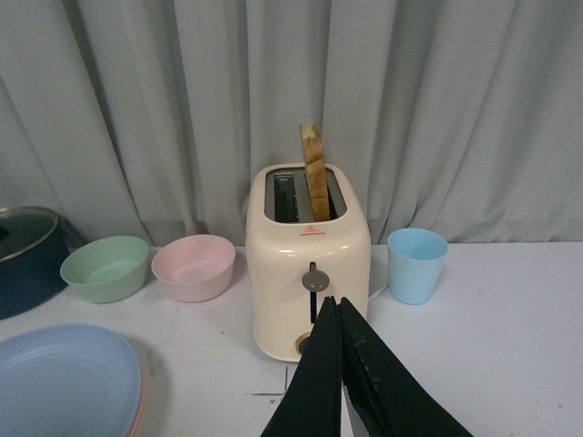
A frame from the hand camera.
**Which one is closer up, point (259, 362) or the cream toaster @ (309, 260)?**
The cream toaster @ (309, 260)

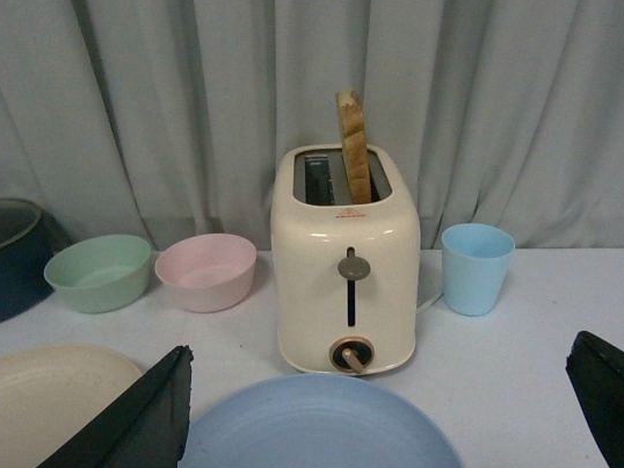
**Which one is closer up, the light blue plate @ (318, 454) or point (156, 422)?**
Point (156, 422)

